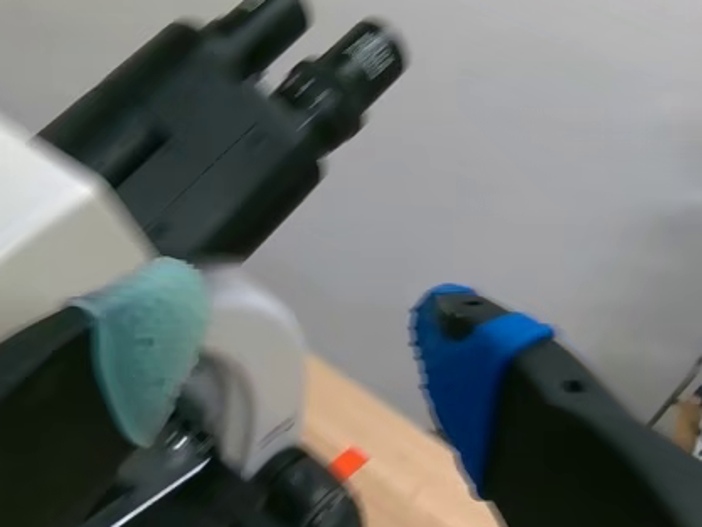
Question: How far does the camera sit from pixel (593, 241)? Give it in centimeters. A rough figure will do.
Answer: About 125 cm

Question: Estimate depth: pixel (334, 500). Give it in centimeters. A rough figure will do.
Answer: About 32 cm

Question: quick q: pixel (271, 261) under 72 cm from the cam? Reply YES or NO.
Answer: NO

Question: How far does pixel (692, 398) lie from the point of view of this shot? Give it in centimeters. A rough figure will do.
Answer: About 115 cm

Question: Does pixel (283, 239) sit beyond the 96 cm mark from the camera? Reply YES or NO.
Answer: YES

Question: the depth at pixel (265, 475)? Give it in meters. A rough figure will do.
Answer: About 0.31 m

